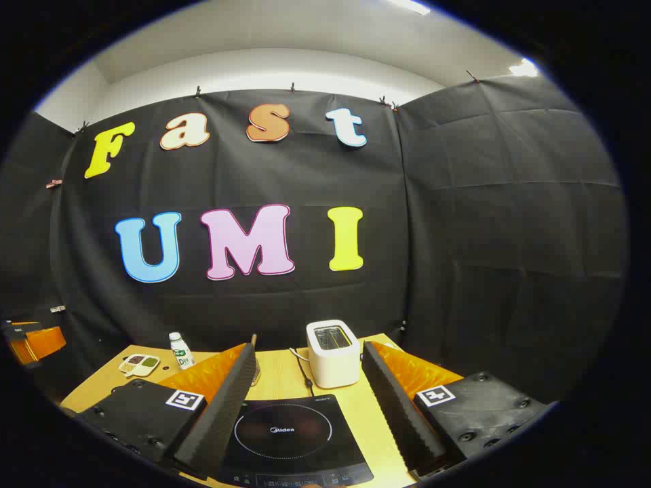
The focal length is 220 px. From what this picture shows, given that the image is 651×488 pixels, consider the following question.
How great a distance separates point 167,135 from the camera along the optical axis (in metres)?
0.710

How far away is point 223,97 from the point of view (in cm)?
81.4

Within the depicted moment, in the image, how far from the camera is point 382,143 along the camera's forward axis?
1.157 metres

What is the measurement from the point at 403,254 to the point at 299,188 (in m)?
0.677

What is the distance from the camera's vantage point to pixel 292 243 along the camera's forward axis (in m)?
0.930

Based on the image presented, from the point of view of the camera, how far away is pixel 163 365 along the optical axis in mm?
522

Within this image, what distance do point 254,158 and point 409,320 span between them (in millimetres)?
1248

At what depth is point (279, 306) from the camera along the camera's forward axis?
90.6 centimetres

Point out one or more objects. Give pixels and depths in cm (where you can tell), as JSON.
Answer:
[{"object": "cooktop", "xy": [293, 434]}, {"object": "toaster", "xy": [333, 353], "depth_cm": 49.0}]

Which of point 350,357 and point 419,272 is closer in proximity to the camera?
point 350,357

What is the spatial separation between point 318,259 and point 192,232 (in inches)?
22.39

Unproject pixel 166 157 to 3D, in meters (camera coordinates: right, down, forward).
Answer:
(-0.712, -0.462, 0.719)

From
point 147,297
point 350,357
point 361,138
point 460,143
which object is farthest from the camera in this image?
point 361,138

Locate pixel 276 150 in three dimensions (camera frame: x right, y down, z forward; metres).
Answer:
(-0.222, -0.505, 0.919)

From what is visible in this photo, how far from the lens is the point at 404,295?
1142mm

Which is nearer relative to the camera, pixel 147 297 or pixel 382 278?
pixel 147 297

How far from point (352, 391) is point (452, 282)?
0.733m

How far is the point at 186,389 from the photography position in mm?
62
